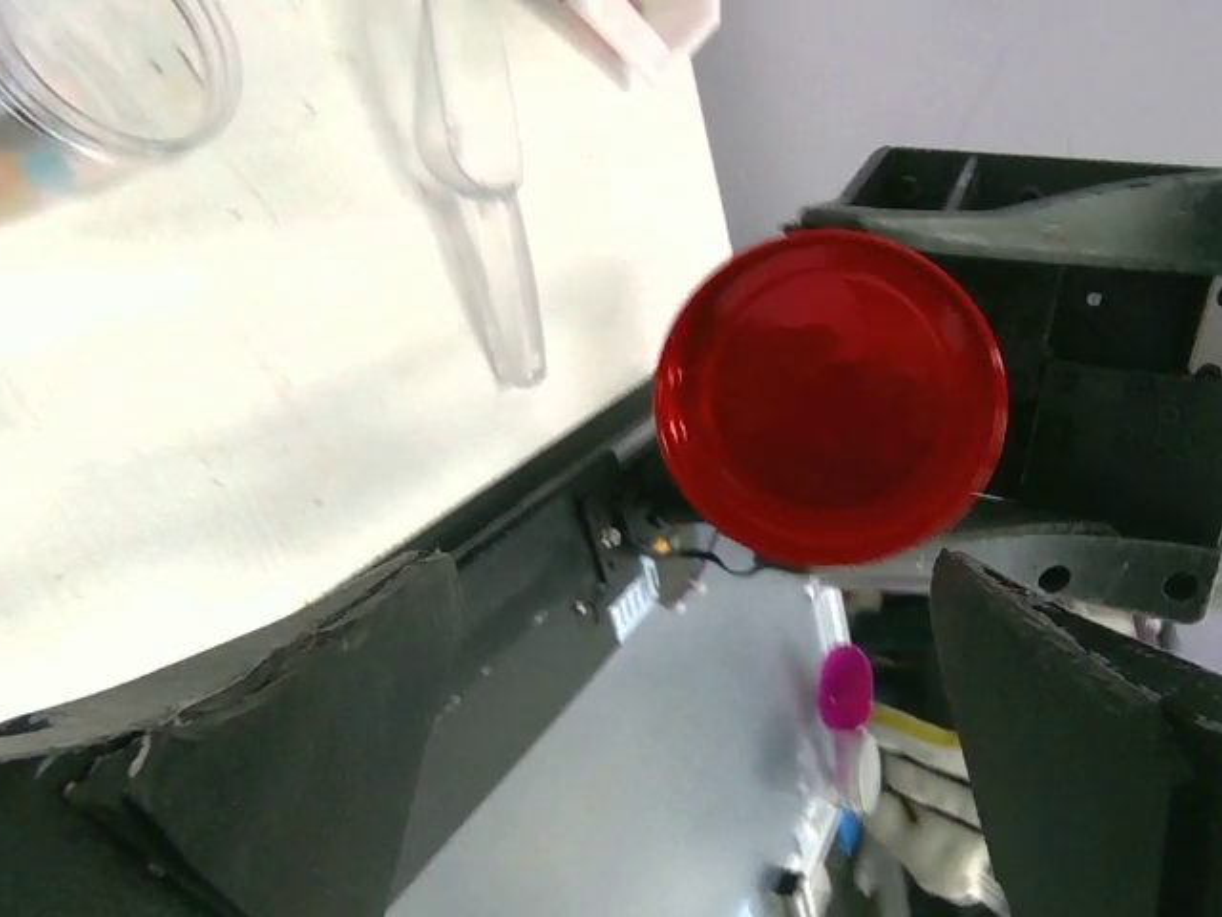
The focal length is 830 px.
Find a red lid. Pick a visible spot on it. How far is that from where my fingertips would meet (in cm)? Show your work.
Where the fingertips would meet: at (690, 569), depth ≈ 14.9 cm
Red lid: at (831, 383), depth ≈ 16.9 cm
Ahead = object depth - fingertip depth = 16.9 - 14.9 = 2.0 cm
Right of the fingertips ≈ 2.8 cm
Down from the fingertips ≈ -3.5 cm
Distance = √(ahead² + right² + down²) = √(2.0² + 2.8² + (-3.5)²) = 4.9 cm
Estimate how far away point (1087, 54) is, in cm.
68.2
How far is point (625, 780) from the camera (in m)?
0.608
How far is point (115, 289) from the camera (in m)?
0.314
